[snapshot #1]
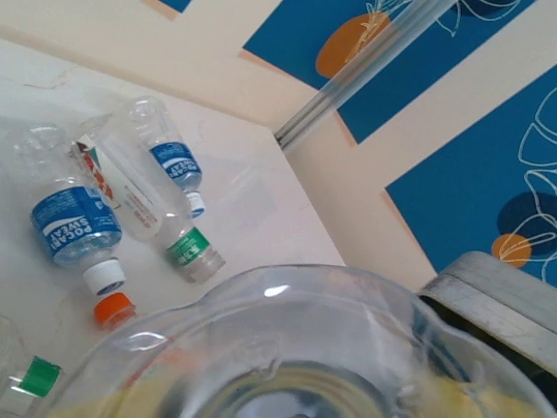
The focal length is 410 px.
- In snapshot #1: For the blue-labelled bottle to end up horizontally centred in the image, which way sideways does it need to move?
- Right
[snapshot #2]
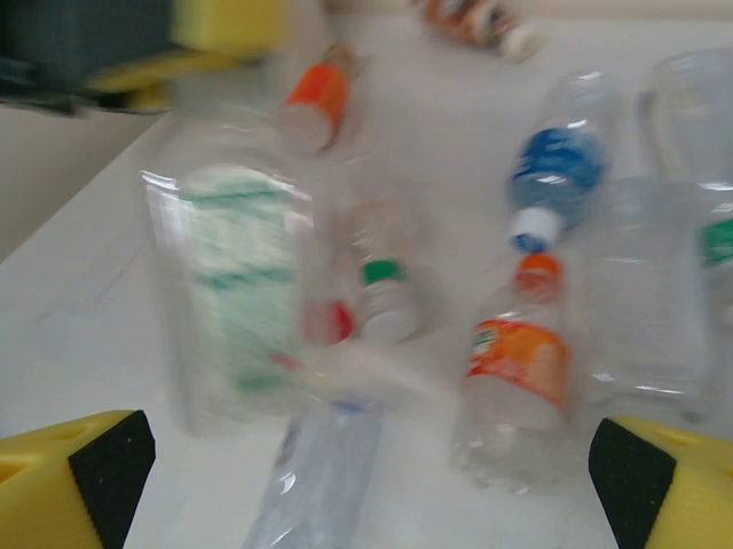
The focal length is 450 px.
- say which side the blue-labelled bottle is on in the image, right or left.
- Right
